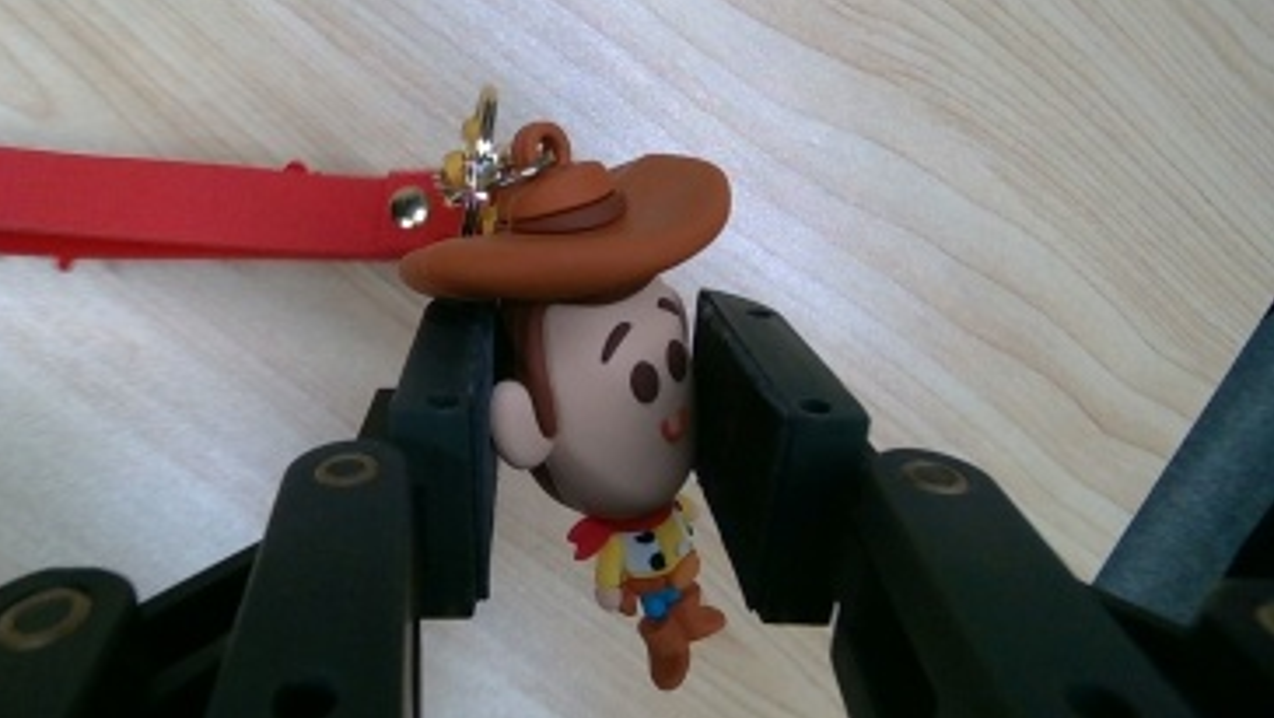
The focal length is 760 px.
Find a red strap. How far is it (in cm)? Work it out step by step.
Pixel: (145, 204)
Edge pixels: (180, 257), (185, 162)
Apparent size = √((185 - 180)² + (257 - 162)²) = 95 px
True size ≈ 1.9 cm
Distance from the camera = focal length × true size / apparent size = 760 × 1.9 / 95 = 15.2 cm
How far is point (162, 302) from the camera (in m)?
0.160
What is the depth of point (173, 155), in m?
0.159
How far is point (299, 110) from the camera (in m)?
0.164
